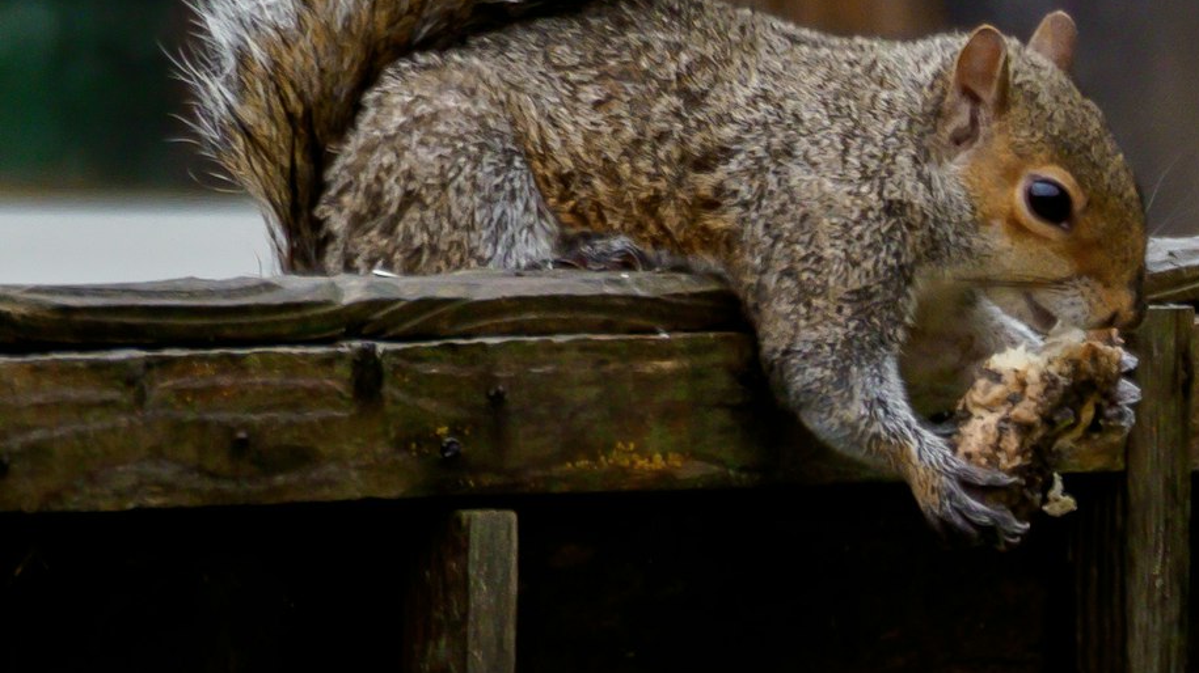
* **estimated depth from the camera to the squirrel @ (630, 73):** 109.3cm
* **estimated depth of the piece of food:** 91.4cm
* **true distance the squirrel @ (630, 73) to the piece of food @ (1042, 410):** 22.0cm
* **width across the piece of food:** 4.0cm
